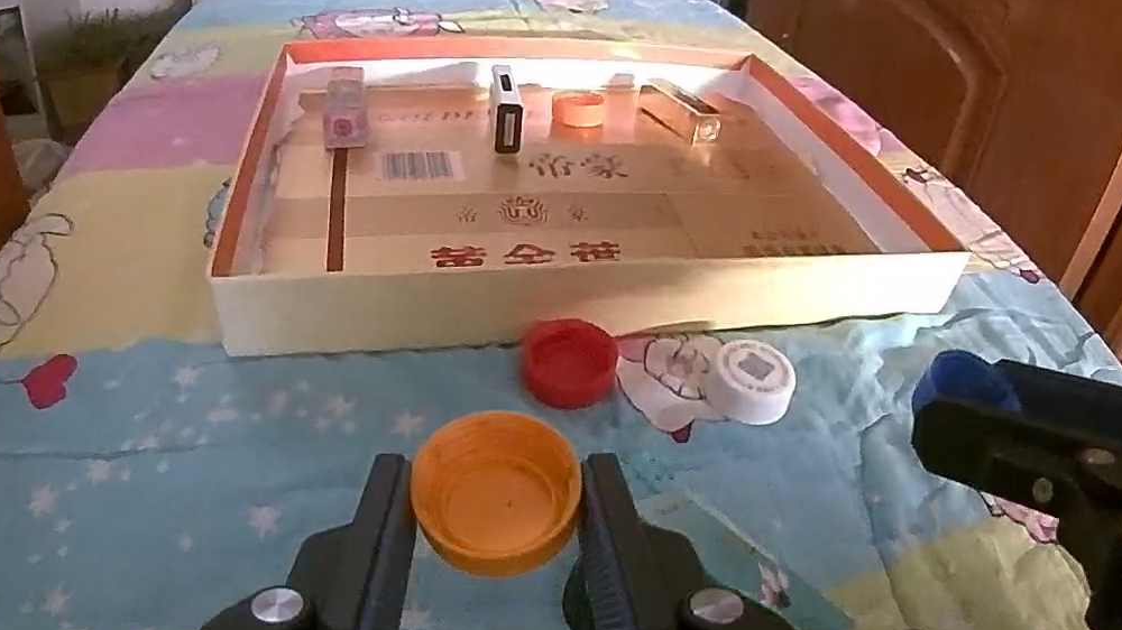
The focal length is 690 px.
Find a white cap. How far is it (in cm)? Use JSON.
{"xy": [746, 381], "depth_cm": 21.0}
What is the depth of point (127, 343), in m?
0.216
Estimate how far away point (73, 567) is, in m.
0.149
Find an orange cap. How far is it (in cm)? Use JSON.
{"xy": [497, 482], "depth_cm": 11.9}
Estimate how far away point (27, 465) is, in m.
0.170
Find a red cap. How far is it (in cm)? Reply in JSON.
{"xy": [566, 361], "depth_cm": 22.0}
